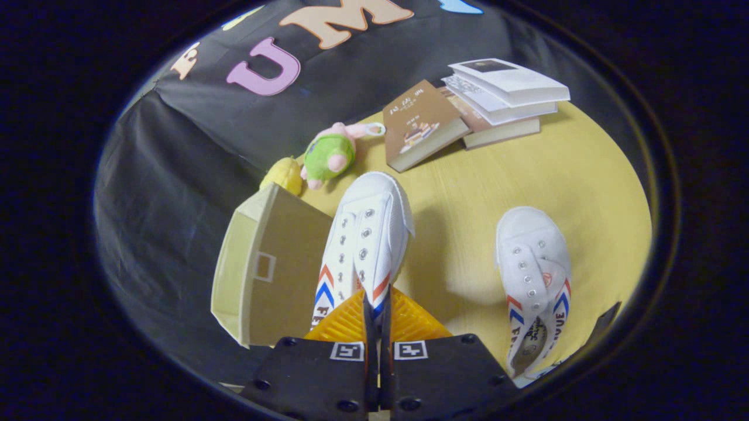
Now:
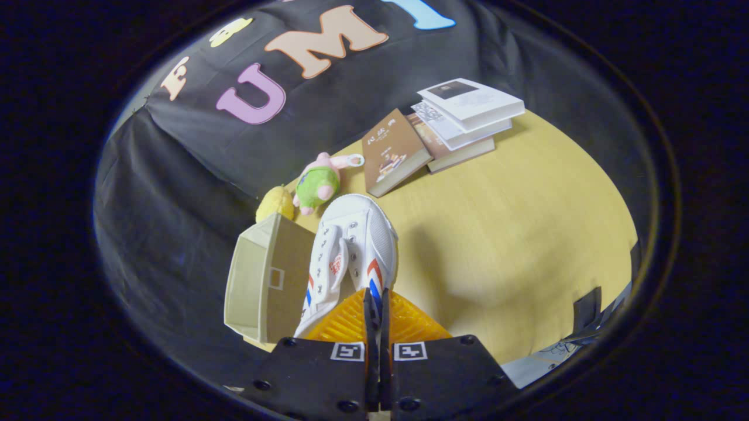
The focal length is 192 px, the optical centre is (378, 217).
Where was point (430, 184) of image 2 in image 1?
[465, 161]
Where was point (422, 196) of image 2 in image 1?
[455, 175]
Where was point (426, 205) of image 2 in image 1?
[460, 186]
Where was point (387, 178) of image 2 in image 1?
[413, 149]
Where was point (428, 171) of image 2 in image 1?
[463, 146]
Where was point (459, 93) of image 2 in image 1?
[498, 69]
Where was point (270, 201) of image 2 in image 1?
[276, 173]
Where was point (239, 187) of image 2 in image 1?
[246, 159]
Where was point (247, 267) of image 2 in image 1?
[240, 247]
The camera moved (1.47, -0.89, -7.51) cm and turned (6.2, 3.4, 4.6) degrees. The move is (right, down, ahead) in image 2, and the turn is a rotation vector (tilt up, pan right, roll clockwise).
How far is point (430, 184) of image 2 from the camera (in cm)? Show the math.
In image 1: (465, 161)
Lens distortion: too large to triangulate
Estimated depth ≈ 39.7 cm
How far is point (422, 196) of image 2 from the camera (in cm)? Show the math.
In image 1: (455, 175)
Lens distortion: too large to triangulate
Estimated depth ≈ 39.3 cm
